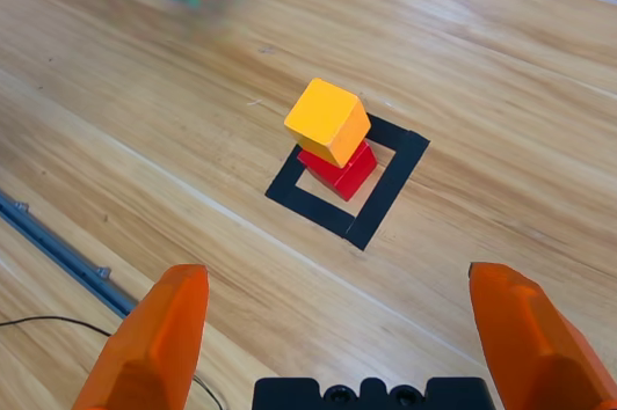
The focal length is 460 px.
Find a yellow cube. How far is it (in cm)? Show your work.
Position in the image: (326, 119)
Edge pixels: (298, 101), (359, 142)
Size in pixels = sqrt((359 - 298)^2 + (142 - 101)^2) = 73 px
Actual size: about 5.1 cm
Depth = focal length * actual size / size in pixels = 460 * 5.1 / 73 = 32.1 cm
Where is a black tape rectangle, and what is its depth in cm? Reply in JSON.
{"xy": [387, 187], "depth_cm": 36.2}
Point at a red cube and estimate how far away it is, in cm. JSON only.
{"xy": [340, 170], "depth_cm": 33.3}
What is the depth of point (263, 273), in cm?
38.0
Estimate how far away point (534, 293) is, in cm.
11.7
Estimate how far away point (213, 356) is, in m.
0.38
